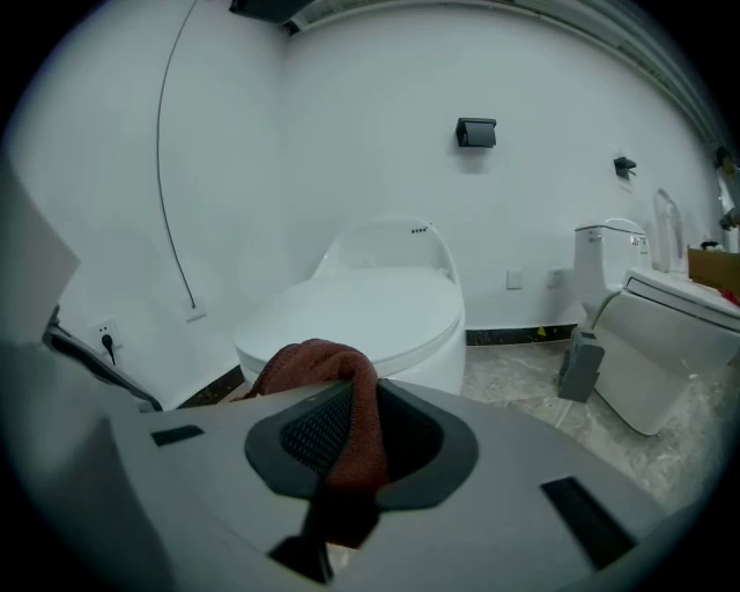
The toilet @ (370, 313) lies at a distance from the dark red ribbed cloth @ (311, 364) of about 4 inches.
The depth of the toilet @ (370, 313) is 8 inches.
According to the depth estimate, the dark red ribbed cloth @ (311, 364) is 4 inches from the camera.
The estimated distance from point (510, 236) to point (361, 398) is 38 inches.
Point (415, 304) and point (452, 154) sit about 35 inches from each other.
